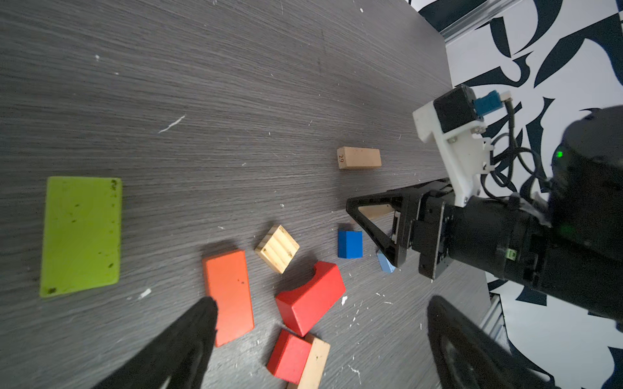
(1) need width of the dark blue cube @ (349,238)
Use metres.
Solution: About 0.030 m across.
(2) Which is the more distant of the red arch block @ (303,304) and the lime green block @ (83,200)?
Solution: The red arch block is farther.
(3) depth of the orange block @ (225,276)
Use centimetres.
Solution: The camera is 16.7 cm from the orange block @ (225,276).
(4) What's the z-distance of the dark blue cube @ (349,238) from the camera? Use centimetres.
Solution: About 25.7 cm.
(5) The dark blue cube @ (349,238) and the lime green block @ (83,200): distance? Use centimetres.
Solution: They're about 22.2 cm apart.
